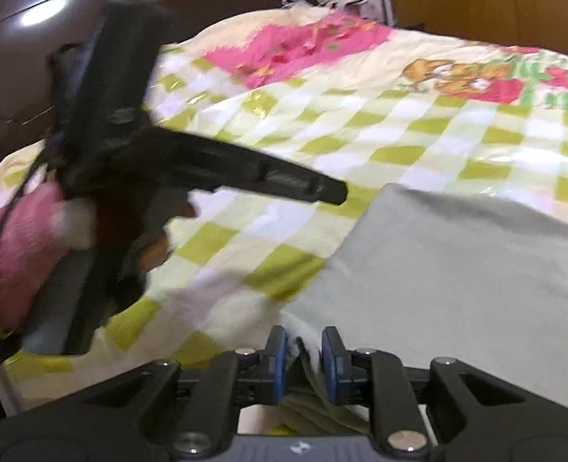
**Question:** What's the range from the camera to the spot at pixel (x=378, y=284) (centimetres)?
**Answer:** 22.2 cm.

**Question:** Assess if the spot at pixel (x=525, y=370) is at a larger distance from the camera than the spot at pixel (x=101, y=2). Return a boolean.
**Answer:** False

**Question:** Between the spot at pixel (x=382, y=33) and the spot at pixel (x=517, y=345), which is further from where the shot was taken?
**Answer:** The spot at pixel (x=382, y=33).

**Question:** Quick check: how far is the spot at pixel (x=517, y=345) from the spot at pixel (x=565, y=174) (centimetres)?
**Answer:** 26.3 cm.

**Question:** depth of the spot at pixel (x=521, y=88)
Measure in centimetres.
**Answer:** 52.7 cm.

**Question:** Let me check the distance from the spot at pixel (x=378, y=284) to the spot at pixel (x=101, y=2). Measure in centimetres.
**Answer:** 117.7 cm.

